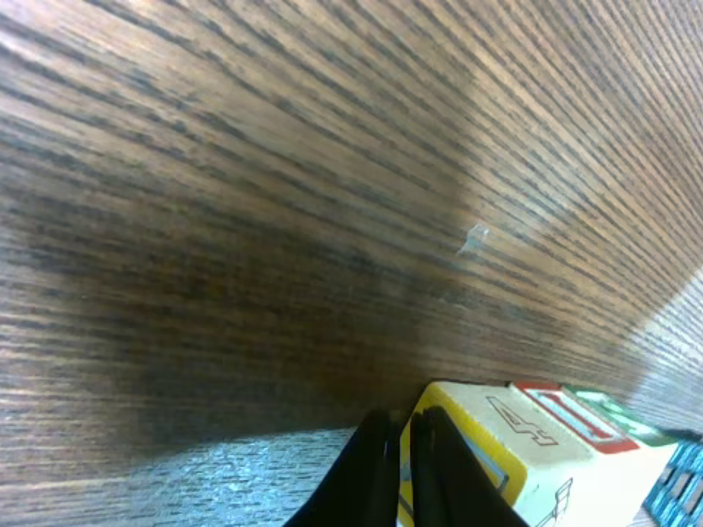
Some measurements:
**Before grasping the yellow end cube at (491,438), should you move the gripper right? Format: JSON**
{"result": true}

